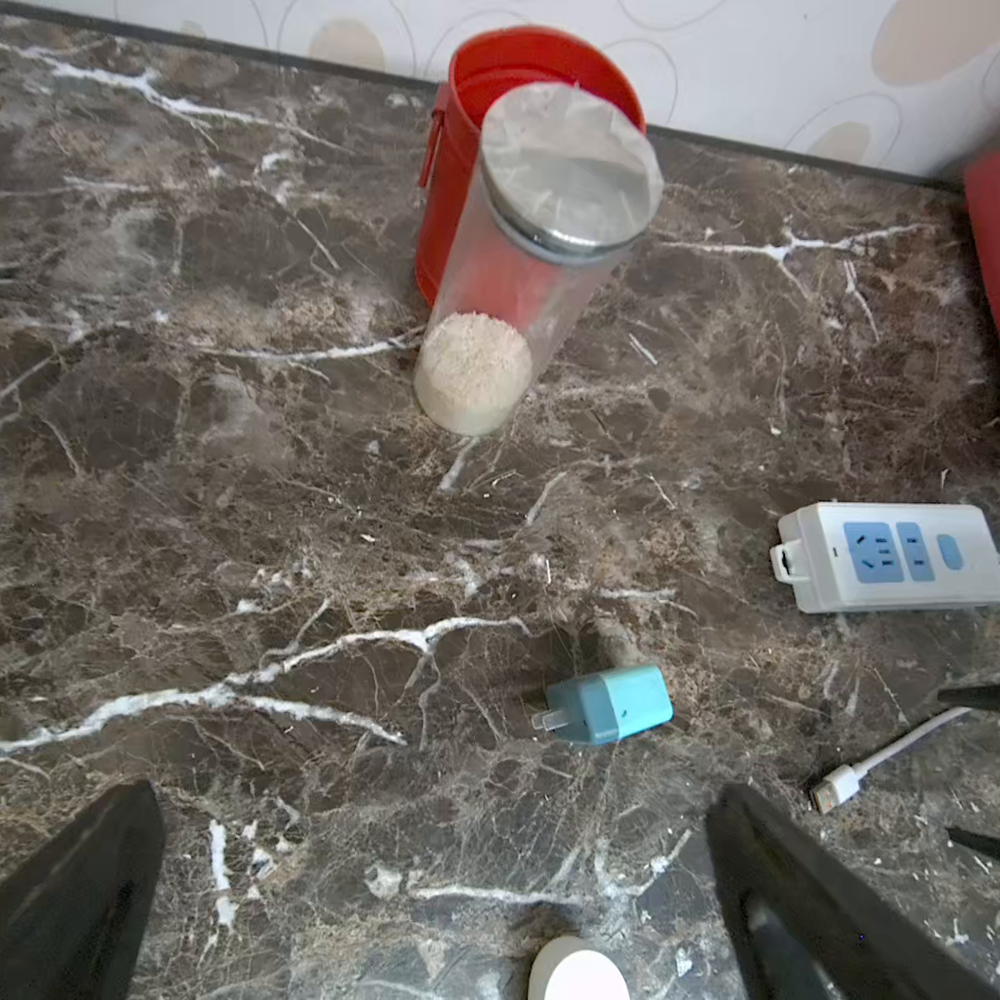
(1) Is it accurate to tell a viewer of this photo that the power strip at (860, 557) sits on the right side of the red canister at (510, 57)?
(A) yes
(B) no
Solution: A
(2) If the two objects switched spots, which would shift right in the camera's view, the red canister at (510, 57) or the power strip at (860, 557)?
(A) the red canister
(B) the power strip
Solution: A
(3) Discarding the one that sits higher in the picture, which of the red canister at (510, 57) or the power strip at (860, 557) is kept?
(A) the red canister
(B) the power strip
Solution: B
